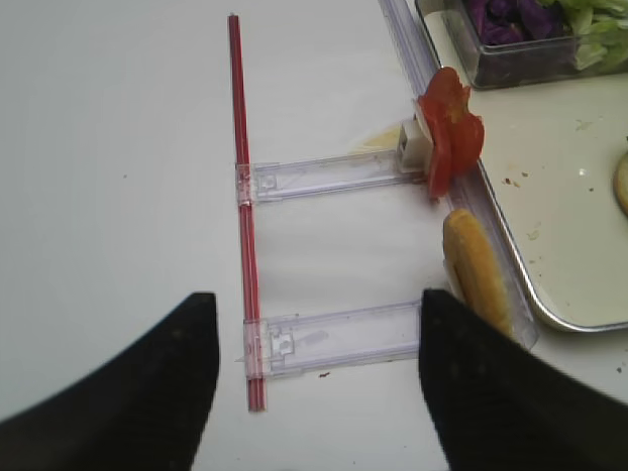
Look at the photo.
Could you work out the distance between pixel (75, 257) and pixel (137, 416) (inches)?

Approx. 12.9 in

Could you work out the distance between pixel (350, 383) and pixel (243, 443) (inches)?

Approx. 2.8 in

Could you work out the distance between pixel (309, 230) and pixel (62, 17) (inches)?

Approx. 14.1 in

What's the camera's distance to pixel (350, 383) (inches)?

Approx. 12.1 in

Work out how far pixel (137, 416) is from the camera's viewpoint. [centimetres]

Approx. 6.9 cm

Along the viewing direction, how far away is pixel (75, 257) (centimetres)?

Approx. 36.2 cm

